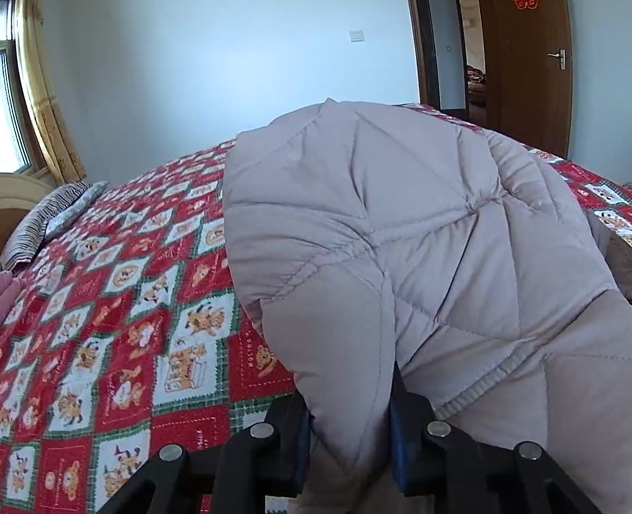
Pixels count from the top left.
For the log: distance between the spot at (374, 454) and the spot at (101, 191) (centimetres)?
163.4
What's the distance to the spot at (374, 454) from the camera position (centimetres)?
7.9
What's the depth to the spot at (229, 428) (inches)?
7.8
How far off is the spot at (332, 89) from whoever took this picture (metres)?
1.950
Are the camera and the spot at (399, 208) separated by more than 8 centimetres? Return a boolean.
True
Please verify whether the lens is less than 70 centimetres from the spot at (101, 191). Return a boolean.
False
